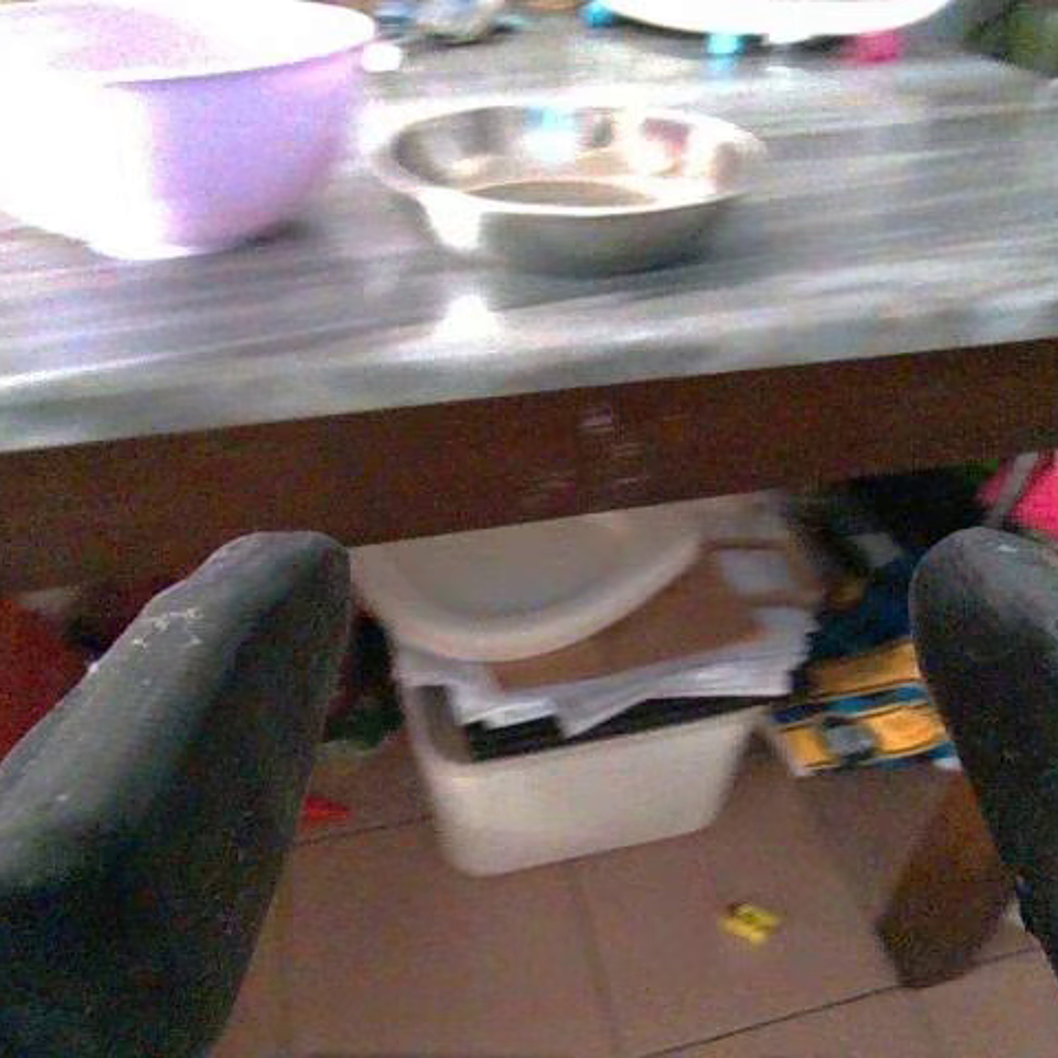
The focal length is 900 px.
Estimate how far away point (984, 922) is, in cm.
76.2
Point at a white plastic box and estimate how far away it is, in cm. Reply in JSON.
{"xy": [547, 805], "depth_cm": 83.5}
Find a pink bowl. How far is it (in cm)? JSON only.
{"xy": [146, 131], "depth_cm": 25.5}
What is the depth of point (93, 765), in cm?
5.9
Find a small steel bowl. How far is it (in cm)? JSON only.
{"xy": [547, 188], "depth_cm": 34.9}
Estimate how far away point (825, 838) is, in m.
0.958
